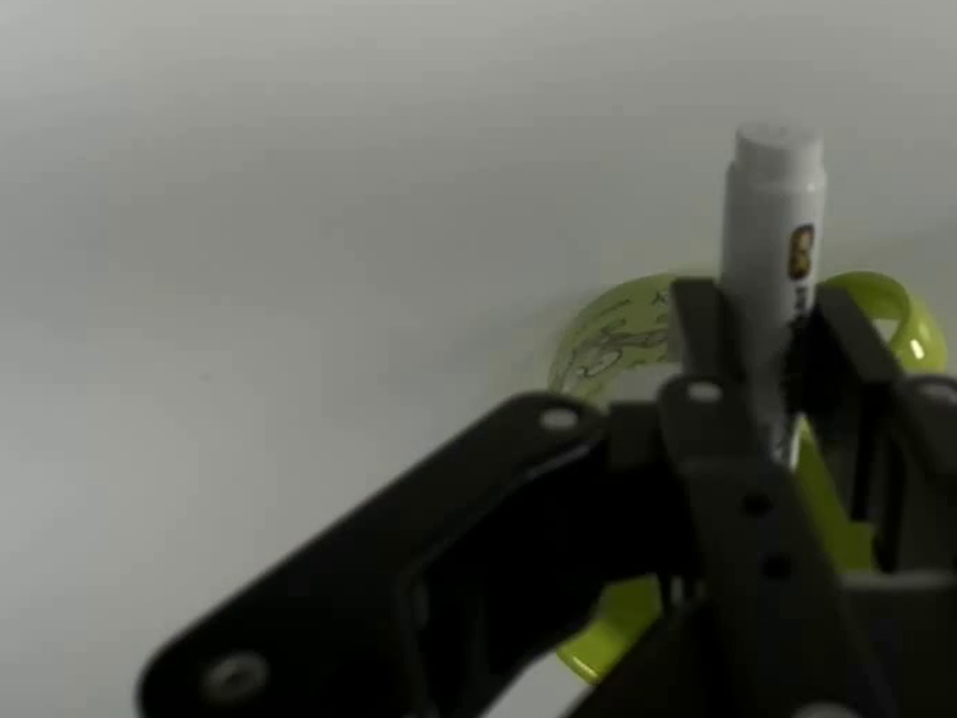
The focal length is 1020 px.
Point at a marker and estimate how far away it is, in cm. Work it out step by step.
Location: (774, 208)
Opposite edges: (719, 288), (814, 296)
Size in pixels = sqrt((814 - 719)^2 + (296 - 288)^2) = 95 px
True size: about 1.5 cm
Depth = focal length * true size / size in pixels = 1020 * 1.5 / 95 = 16.1 cm
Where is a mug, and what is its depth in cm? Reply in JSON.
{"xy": [618, 334], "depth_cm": 28.8}
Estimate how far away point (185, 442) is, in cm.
34.3
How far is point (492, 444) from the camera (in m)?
0.115
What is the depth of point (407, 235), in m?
0.322
